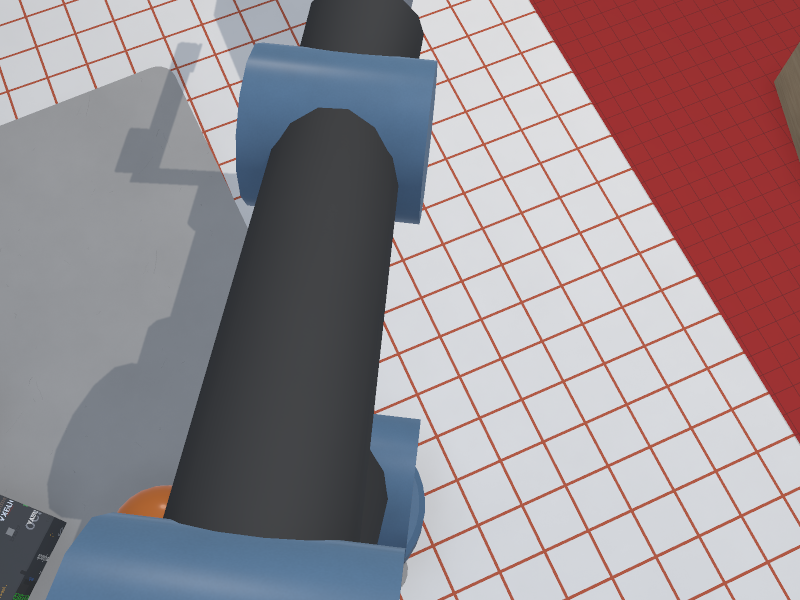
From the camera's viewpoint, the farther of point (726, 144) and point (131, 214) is point (726, 144).
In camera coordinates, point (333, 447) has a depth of 29.7 cm.
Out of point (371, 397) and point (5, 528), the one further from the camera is point (5, 528).
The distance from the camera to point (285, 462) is 28.2 cm.
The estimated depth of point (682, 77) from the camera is 188.8 cm.
